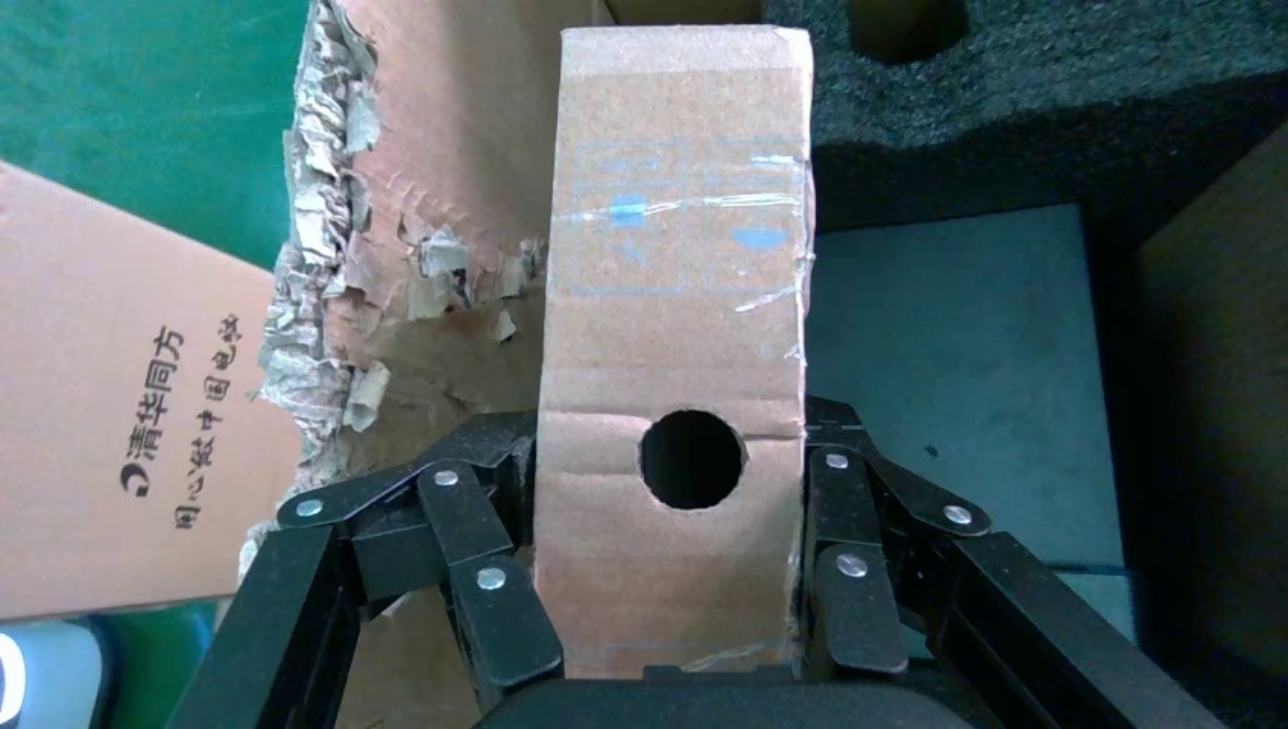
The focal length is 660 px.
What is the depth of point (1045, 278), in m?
0.305
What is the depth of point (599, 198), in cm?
13.6
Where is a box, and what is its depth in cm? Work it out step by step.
Position in the image: (673, 371)
Opposite edges: (546, 346), (802, 356)
Span in pixels = √((802 − 546)² + (356 − 346)²) = 256 px
Physical span ≈ 5.1 cm
Depth = focal length × physical span ÷ span in pixels = 660 × 5.1 ÷ 256 = 13.1 cm
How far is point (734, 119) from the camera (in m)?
0.136
